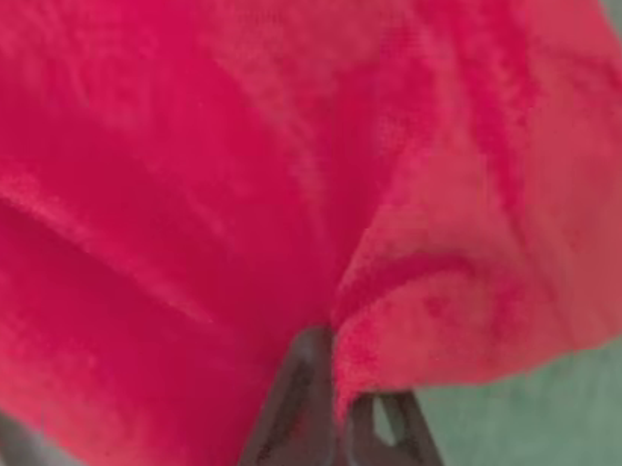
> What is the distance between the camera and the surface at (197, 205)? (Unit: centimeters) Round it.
10
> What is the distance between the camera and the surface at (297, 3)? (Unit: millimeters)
95
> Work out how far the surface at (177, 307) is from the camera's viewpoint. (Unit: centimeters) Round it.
11
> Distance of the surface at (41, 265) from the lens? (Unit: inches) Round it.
4
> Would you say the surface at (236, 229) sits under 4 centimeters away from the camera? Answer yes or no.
no
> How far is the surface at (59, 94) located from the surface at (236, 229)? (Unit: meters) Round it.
0.03
